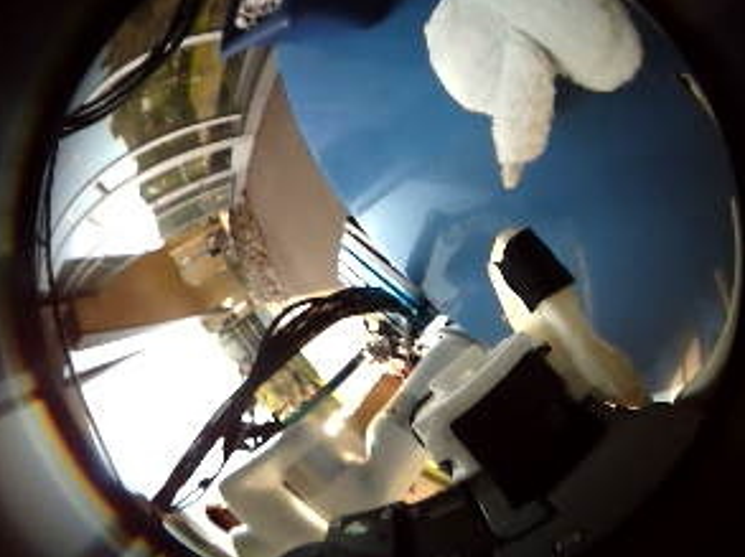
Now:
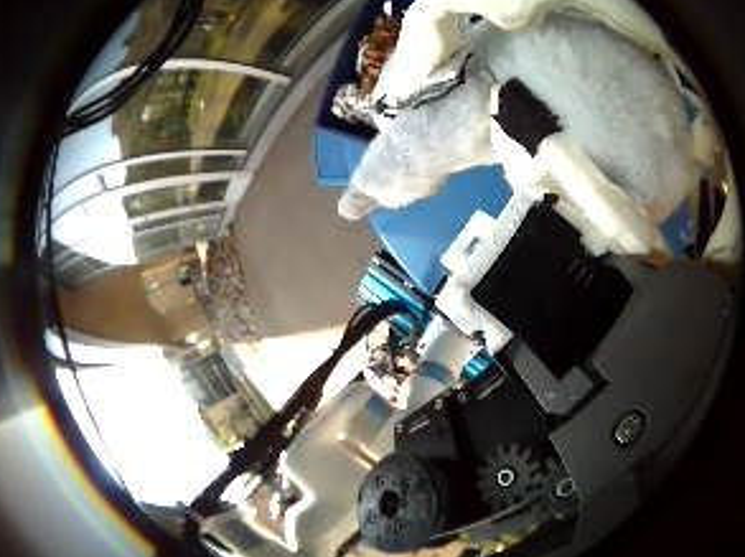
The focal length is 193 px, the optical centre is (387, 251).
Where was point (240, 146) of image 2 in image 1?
[236, 111]
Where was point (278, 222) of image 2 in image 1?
[285, 182]
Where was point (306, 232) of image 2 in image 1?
[312, 189]
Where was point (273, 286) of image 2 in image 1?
[291, 247]
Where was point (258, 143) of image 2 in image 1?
[250, 105]
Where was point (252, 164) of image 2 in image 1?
[252, 126]
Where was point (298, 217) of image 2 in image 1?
[303, 174]
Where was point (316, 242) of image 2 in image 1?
[324, 199]
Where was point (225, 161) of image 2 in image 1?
[228, 128]
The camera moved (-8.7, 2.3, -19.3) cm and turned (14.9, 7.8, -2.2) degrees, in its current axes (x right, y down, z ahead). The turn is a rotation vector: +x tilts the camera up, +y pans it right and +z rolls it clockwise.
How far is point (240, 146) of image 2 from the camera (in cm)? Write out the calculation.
Same point in image 1: (236, 111)
Lens distortion: too large to triangulate
Estimated depth ≈ 174.2 cm
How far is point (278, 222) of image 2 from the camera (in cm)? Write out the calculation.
Same point in image 1: (285, 182)
Lens distortion: too large to triangulate
Estimated depth ≈ 213.4 cm
